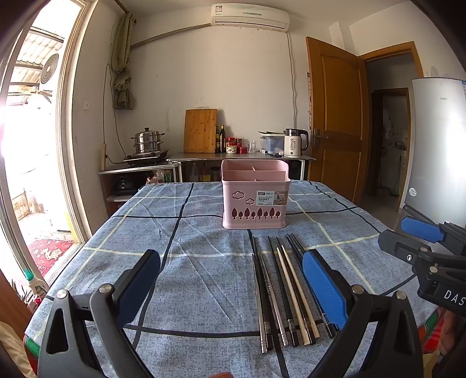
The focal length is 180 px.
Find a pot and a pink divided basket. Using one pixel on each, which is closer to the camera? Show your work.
Pot: at (148, 141), depth ~ 131.6 cm
Pink divided basket: at (256, 187), depth ~ 36.0 cm
Compare the depths: 36.0 < 131.6
Closer to the camera: pink divided basket
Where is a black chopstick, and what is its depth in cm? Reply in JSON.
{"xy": [295, 341], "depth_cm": 14.3}
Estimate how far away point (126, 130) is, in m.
1.53
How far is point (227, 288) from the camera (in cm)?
23.2
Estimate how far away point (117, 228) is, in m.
0.37
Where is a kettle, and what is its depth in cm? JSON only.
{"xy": [293, 150], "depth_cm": 132.6}
